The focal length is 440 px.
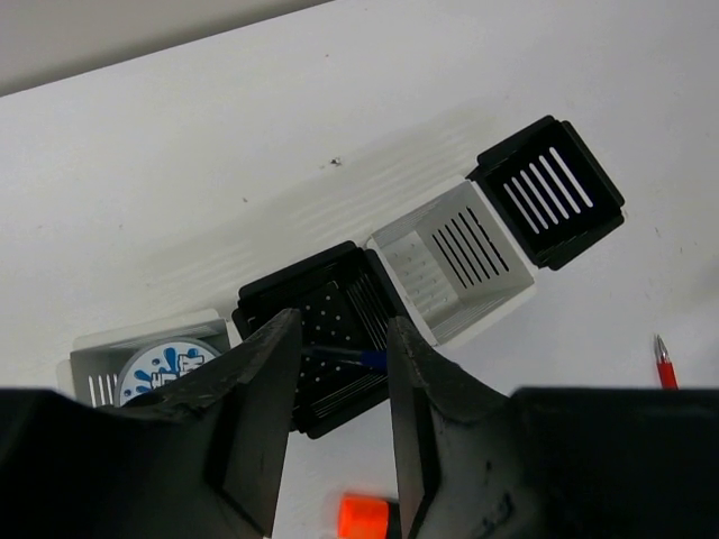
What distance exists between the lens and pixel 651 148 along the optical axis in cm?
43.7

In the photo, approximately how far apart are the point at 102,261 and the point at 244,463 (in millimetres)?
292

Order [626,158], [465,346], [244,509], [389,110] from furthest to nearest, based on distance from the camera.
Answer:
1. [626,158]
2. [389,110]
3. [465,346]
4. [244,509]

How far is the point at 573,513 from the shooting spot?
1.20 inches

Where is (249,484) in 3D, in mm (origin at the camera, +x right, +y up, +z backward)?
(-21, -40, -84)

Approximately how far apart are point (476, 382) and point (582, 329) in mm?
340

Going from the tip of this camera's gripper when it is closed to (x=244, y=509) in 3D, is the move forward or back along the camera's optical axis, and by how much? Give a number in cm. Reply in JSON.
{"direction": "back", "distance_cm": 6.9}

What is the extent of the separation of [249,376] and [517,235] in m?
0.22

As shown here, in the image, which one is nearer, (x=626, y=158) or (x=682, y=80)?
(x=626, y=158)

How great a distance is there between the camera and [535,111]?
41.8cm

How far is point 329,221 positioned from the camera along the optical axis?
357mm

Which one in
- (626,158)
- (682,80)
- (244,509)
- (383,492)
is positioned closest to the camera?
(244,509)

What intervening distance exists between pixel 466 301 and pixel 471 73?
22.0 centimetres

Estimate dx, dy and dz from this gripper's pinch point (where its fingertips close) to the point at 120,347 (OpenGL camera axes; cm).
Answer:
(-12.1, -2.3, -8.3)

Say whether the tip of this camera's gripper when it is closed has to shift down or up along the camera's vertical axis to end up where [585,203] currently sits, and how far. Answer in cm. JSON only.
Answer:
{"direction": "up", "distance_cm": 6.5}

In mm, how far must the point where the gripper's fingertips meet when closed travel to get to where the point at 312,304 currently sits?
185

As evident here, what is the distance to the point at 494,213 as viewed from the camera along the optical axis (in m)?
0.27

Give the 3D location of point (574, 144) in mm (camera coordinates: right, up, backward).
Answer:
(142, 86, -290)

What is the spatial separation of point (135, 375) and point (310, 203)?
18.1 centimetres

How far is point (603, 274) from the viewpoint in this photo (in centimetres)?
39.7

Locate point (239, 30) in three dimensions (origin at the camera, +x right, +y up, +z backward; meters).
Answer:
(-0.102, 0.207, -0.373)

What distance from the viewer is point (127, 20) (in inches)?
12.60

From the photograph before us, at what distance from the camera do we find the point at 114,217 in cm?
32.5

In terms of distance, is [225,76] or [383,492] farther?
[225,76]

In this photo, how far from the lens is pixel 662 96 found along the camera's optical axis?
453mm

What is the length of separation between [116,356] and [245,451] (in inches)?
7.81

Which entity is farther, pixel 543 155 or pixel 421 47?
pixel 421 47
